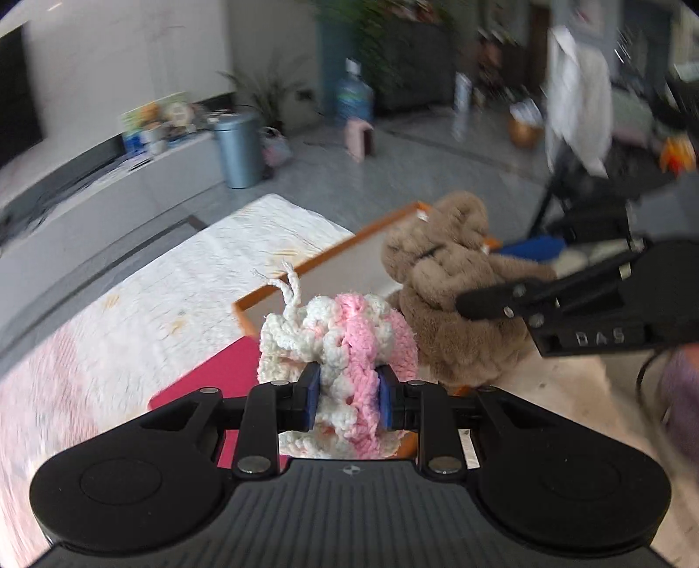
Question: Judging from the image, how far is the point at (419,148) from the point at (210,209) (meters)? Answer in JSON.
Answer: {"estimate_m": 1.37}

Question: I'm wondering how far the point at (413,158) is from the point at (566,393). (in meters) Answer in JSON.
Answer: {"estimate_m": 1.83}

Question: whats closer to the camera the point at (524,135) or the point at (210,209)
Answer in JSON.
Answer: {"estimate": "point at (210,209)"}

